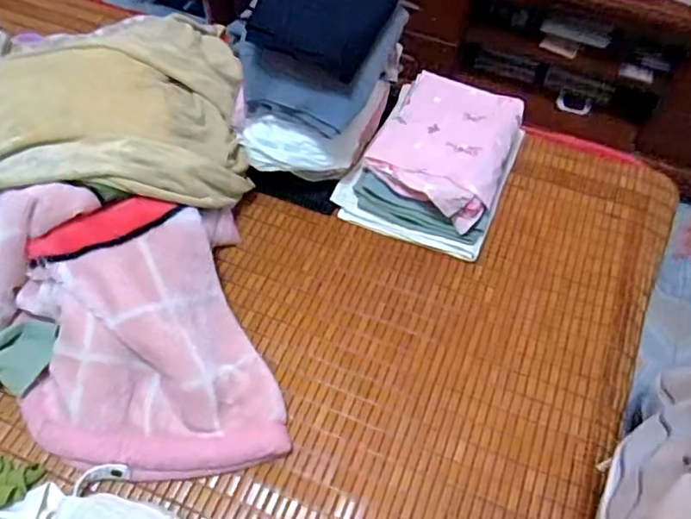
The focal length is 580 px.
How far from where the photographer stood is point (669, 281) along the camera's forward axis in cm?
159.7

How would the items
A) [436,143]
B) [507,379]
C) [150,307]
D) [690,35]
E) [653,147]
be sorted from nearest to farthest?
[150,307] < [507,379] < [436,143] < [690,35] < [653,147]

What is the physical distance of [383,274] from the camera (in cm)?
96.5

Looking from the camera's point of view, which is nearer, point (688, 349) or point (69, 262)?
point (69, 262)

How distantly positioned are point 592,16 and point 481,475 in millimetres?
1194

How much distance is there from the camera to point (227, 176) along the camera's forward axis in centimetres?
94.4

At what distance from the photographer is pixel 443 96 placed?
41.12 inches

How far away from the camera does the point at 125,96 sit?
89.6 cm

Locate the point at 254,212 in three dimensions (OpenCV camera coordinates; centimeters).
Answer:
(-16.1, -8.3, 102.6)

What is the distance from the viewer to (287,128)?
3.111 ft

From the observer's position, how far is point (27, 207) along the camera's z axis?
2.569ft

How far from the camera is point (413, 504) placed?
76.4 cm

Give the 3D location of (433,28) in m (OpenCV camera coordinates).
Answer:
(0.246, -0.642, 1.618)

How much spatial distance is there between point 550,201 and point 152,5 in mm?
1837

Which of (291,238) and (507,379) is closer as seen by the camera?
(507,379)

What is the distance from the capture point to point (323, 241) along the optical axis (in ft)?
3.30

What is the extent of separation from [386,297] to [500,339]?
18.9 centimetres

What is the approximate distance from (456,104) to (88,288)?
677mm

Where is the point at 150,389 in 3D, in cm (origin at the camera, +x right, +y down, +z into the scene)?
(-26.6, 17.7, 79.2)

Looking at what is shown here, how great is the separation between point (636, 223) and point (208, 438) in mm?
798

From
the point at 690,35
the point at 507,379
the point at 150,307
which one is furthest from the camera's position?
the point at 690,35

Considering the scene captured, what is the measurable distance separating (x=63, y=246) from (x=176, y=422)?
28.4 cm
